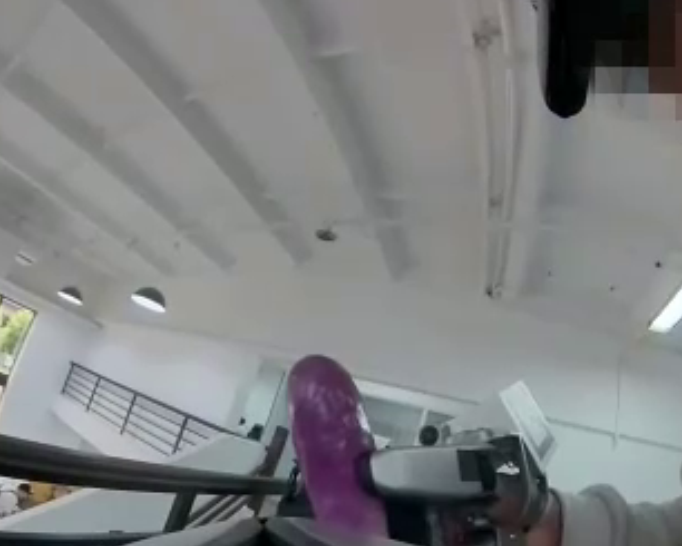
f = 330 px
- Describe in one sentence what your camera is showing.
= A long, rounded purple object that looks like an eggplant is held at a gripper, with a white beamed ceiling, hanging lamps and a dark railing behind it.
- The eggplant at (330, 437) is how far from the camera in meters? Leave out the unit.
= 0.17
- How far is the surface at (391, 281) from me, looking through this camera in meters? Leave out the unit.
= 4.46
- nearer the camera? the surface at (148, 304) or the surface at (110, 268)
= surface at (148, 304)
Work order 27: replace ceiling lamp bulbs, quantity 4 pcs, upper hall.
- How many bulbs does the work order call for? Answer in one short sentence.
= The work order calls for 4 pcs.
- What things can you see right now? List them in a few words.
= Purple eggplant-like object, gripper, railing, lamps, ceiling beams, grey sleeve
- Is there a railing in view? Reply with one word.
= Yes
